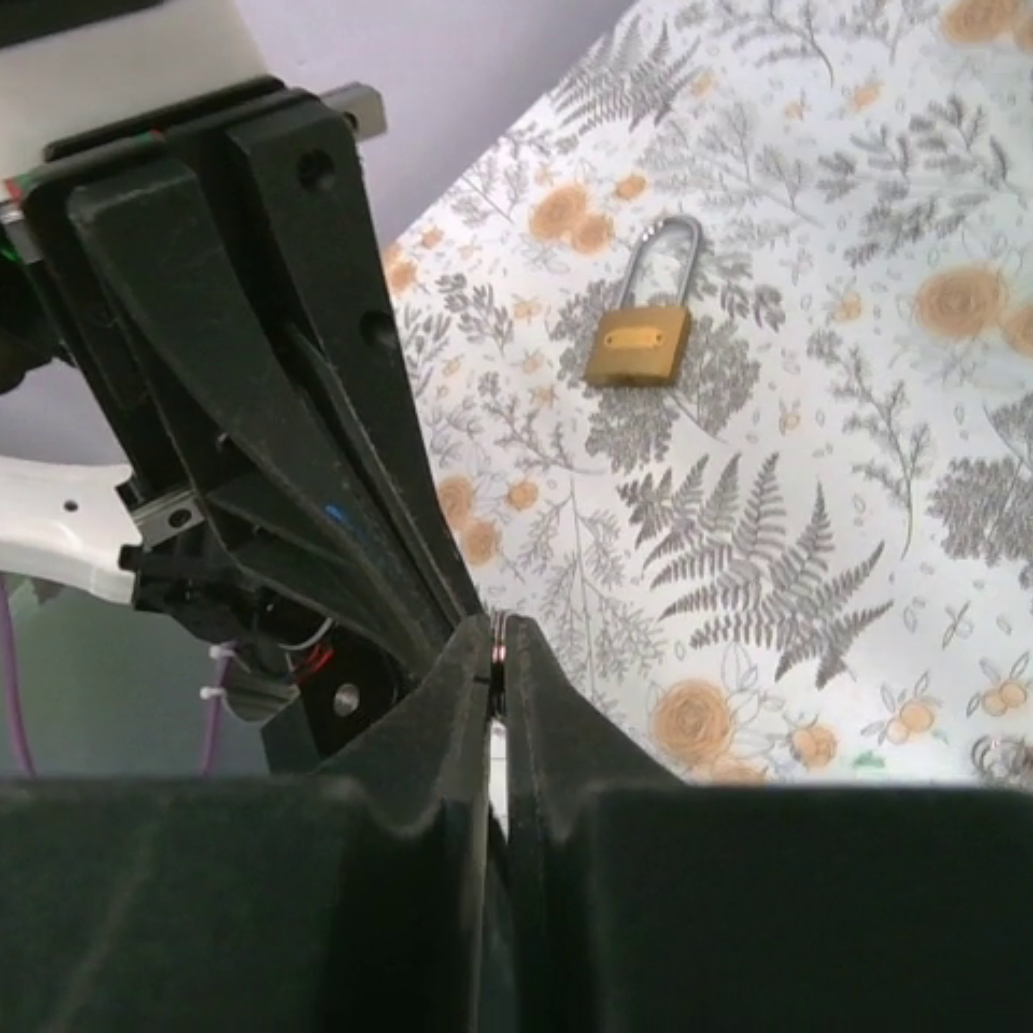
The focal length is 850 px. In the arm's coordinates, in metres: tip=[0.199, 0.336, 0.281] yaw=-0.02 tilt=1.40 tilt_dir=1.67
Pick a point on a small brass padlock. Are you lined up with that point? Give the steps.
Small brass padlock: pixel (640, 343)
Where the gripper would land if lowered straight down: (860, 828)
Error right in the picture ≈ -0.066 m
Error up in the picture ≈ 0.265 m
Picture right, in the arm's axes = (cos(yaw), sin(yaw)) = (cos(-0.02), sin(-0.02)) = (1.000, -0.020)
Picture up, in the arm's axes = (-sin(yaw), cos(yaw)) = (0.020, 1.000)
Move = error right × picture right + error up × picture up = -0.066 × (1.000, -0.020) + 0.265 × (0.020, 1.000) = (-0.061, 0.266) m
Goal = tip + move = (0.199, 0.336) + (-0.061, 0.266) = (0.138, 0.602) m
Distance to move = √((-0.061)² + 0.266²) = 0.273 m
Lined up (within 0.02 m)? 0.273 ≥ 0.02, so no
